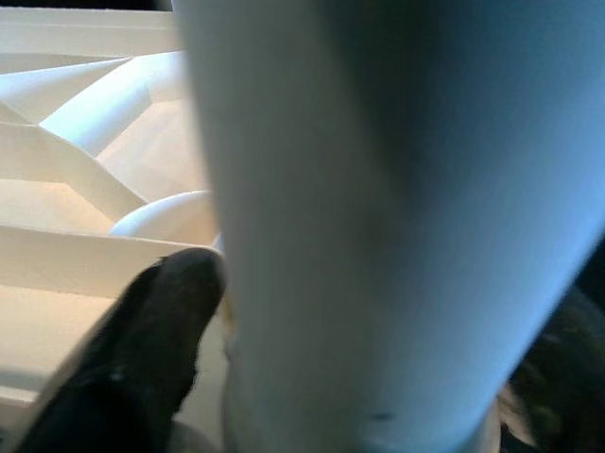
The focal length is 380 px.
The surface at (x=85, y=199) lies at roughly sixteen centimetres from the camera.
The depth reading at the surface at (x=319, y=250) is six centimetres.
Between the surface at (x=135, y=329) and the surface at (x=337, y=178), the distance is four centimetres.
